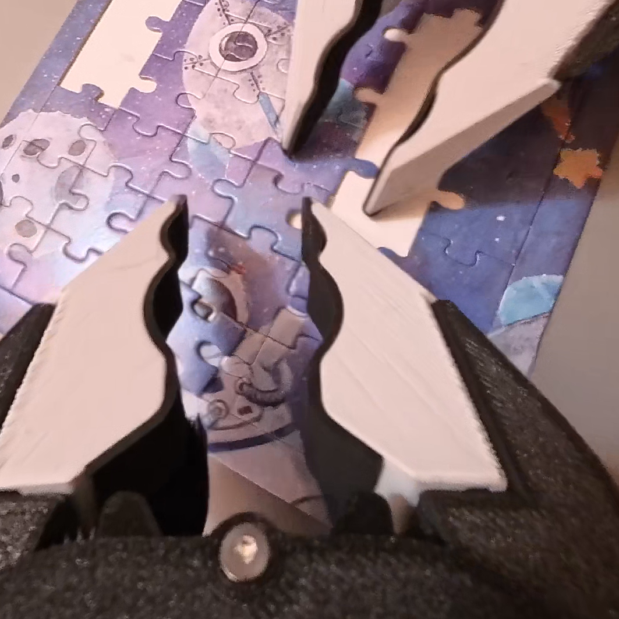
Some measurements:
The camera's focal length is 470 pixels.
Say which is nearer to the lens: point <458, 181> or point <35, 326>.
Point <35, 326>
Measure the straight-line distance from point <11, 374> to the purple-blue space jigsaw puzzle at <128, 167>. (Unit: centimeters) Roughly is fine.
11 cm
What is the distance between the camera and the purple-blue space jigsaw puzzle at <128, 167> in centimeters? Roughly is fine.
16 cm
Quick one: how much further out is point <87, 124> than point <11, 374> in centimeters? Roughly is fine.
9 cm
For the log: distance between point <16, 410> and point <458, 181> in centimeters? Roughly is fine.
14 cm
